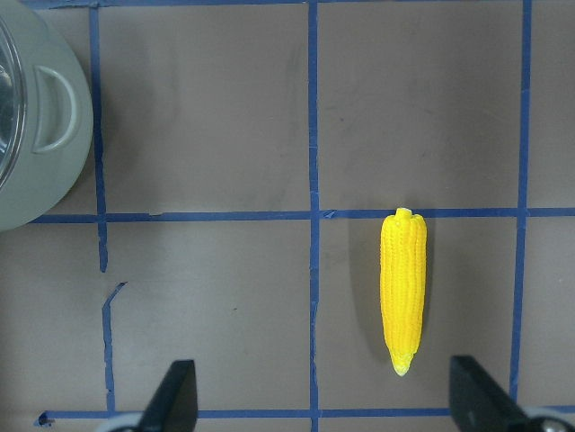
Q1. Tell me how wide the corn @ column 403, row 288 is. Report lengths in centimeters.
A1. Around 4.9cm, I'd say.

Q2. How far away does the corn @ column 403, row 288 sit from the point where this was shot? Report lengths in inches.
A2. 17.2in.

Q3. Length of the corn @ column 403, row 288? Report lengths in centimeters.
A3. It's 18.7cm long.

